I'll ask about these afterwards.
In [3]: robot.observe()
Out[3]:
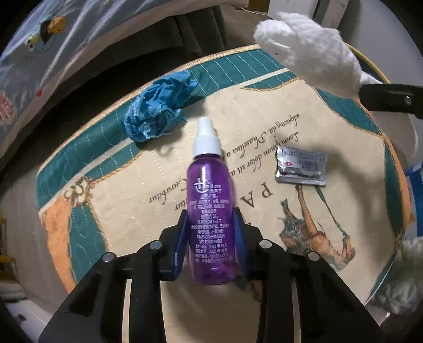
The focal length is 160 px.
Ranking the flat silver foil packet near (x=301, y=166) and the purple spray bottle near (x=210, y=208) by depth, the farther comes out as the flat silver foil packet.
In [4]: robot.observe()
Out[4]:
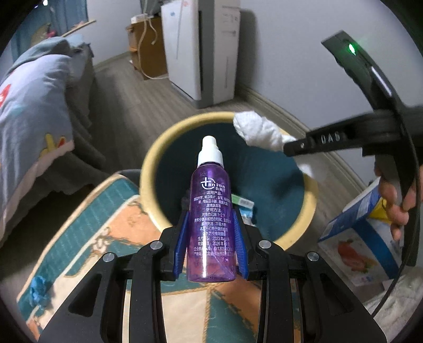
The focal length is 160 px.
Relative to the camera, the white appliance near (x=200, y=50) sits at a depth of 0.526 m.
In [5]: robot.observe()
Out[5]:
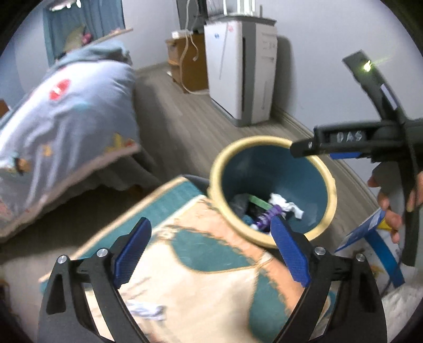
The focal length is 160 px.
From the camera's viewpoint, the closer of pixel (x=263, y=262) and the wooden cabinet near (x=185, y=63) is pixel (x=263, y=262).
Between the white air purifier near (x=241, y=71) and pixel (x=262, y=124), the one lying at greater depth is pixel (x=262, y=124).
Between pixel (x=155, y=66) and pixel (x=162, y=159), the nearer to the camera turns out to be pixel (x=162, y=159).
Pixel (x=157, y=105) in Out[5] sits 1.139 m from the camera.
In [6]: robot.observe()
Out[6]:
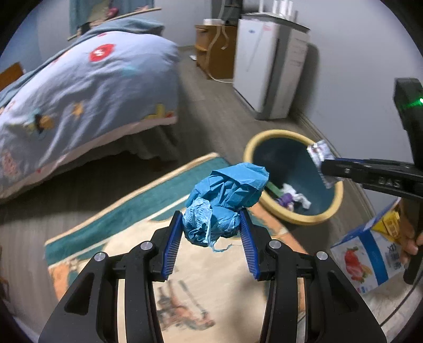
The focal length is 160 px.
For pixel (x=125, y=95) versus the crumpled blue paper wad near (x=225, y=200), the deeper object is pixel (x=125, y=95).
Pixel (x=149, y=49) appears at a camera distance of 0.287 m.
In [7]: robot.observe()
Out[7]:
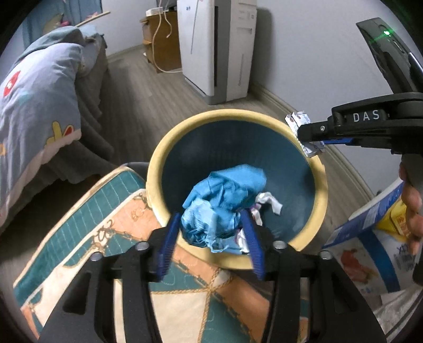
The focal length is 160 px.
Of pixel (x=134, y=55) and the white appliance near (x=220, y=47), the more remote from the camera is pixel (x=134, y=55).
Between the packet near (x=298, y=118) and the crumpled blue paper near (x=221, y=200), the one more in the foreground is the crumpled blue paper.
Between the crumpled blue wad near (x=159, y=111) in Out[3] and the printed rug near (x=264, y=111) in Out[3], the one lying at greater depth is the printed rug.
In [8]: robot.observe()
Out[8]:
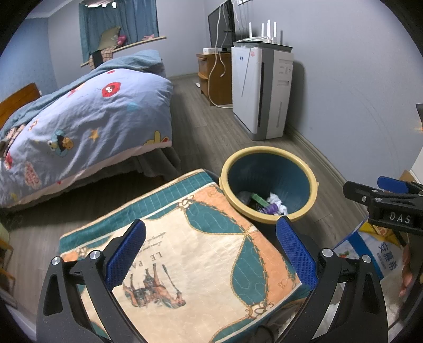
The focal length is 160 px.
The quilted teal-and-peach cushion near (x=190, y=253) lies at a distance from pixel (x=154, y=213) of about 0.137 m.
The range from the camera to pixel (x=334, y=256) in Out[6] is 0.433 m.
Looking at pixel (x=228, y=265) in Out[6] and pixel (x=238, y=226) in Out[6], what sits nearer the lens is pixel (x=238, y=226) in Out[6].
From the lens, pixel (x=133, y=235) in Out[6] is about 0.266 m away.
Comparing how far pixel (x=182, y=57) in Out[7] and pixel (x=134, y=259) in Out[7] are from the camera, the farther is pixel (x=182, y=57) in Out[7].
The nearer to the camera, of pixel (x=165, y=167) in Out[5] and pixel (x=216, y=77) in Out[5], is pixel (x=165, y=167) in Out[5].
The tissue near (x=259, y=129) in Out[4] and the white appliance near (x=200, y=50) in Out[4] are 0.580 m apart.
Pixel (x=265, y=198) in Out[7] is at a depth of 0.361 m.
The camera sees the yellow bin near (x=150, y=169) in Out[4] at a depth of 0.222 m.
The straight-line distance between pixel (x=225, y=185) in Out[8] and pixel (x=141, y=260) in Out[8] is 0.265 m.
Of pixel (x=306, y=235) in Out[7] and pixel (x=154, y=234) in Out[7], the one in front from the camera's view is pixel (x=154, y=234) in Out[7].
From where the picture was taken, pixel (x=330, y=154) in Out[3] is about 0.140 m away.
